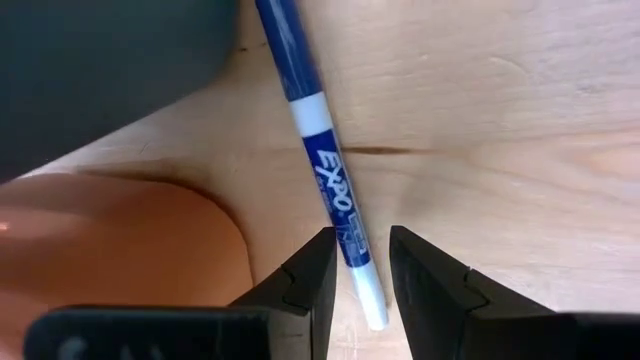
By how much, and which way, is the blue marker at <278, 18> off to the side of the gripper (cm)? -> 2.3 to the left
In the tool frame, what's the up-or-down component of the offset to the blue marker at <278, 18> from the tool axis (cm)? -> 6.8 up
